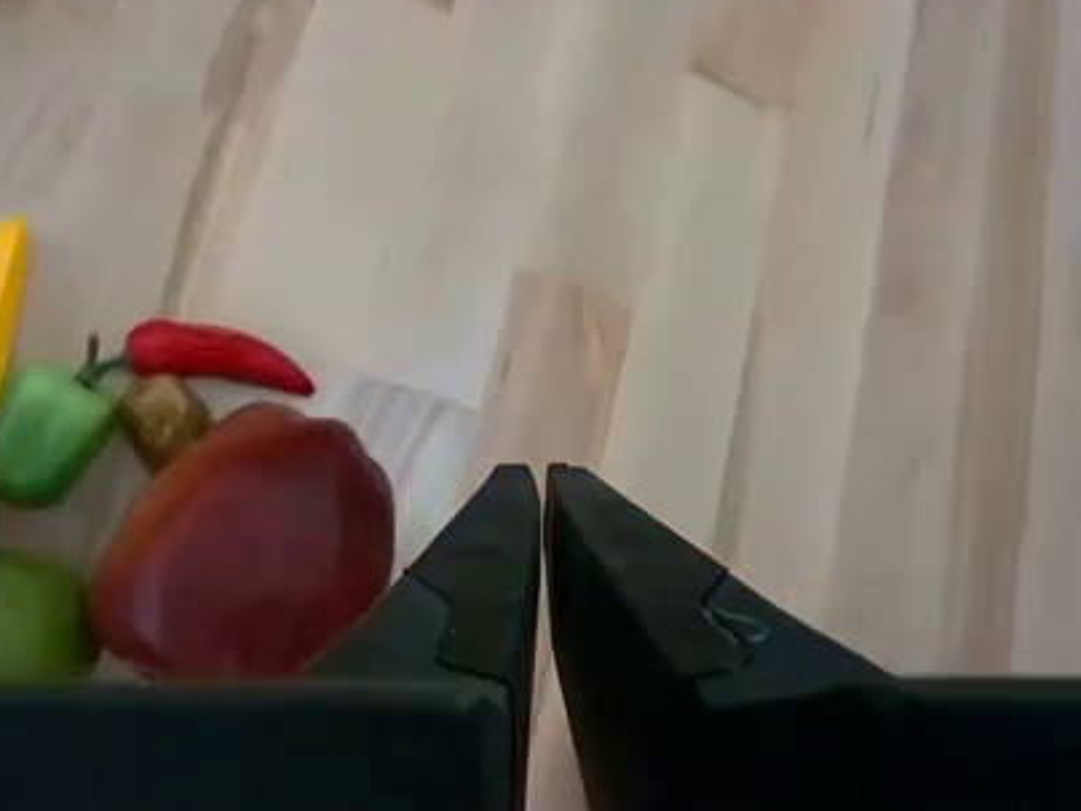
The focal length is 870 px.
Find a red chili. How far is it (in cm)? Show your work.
Position in the image: (172, 349)
Edge pixels: (126, 343), (296, 365)
Apparent span = sqrt((296 - 126)**2 + (365 - 343)**2) = 171 px
True span ~ 4.7 cm
Distance from the camera = focal length * true span / apparent span = 870 * 4.7 / 171 = 23.9 cm
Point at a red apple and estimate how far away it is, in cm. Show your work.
Position in the image: (250, 555)
Edge pixels: (125, 660), (364, 455)
Apparent span = sqrt((364 - 125)**2 + (660 - 455)**2) = 315 px
True span ~ 7.1 cm
Distance from the camera = focal length * true span / apparent span = 870 * 7.1 / 315 = 19.6 cm
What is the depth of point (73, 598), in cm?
20.7
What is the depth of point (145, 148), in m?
0.260
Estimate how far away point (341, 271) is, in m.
0.270
